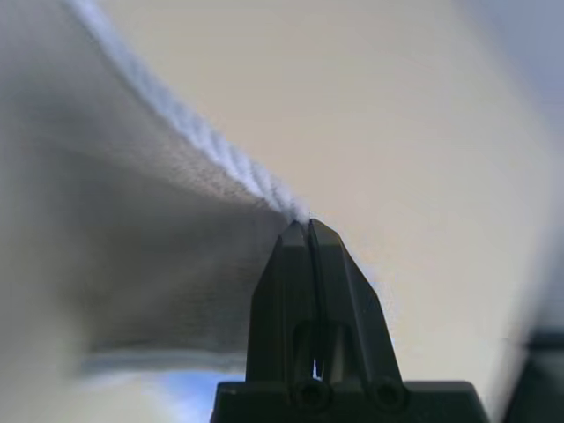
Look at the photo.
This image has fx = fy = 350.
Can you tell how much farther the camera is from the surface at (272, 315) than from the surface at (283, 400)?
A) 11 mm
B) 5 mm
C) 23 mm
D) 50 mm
C) 23 mm
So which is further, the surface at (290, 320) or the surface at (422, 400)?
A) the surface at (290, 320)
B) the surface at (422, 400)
A) the surface at (290, 320)
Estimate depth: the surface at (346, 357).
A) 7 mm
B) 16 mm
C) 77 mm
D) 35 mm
C) 77 mm
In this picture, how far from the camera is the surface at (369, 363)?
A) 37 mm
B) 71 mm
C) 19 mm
B) 71 mm
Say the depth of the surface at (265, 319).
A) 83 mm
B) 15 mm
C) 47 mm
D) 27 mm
A) 83 mm
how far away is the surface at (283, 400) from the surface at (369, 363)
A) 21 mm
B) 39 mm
A) 21 mm
